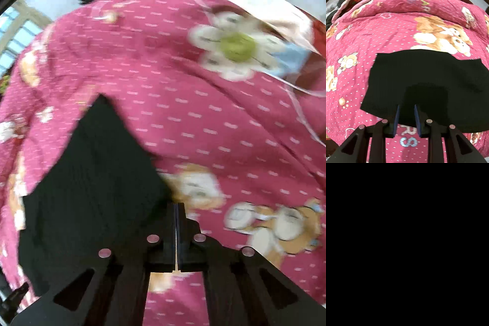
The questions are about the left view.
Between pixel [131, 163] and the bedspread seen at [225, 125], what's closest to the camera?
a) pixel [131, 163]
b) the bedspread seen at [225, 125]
b) the bedspread seen at [225, 125]
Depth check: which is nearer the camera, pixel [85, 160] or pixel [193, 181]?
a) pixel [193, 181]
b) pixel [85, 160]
a) pixel [193, 181]
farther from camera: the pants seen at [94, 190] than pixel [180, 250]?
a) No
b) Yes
b) Yes
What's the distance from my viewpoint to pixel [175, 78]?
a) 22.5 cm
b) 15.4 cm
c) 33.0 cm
b) 15.4 cm
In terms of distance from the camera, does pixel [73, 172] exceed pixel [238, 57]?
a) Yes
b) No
a) Yes
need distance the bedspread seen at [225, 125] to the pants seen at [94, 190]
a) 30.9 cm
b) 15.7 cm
b) 15.7 cm
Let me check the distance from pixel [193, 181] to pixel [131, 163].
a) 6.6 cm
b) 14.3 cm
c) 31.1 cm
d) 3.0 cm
a) 6.6 cm
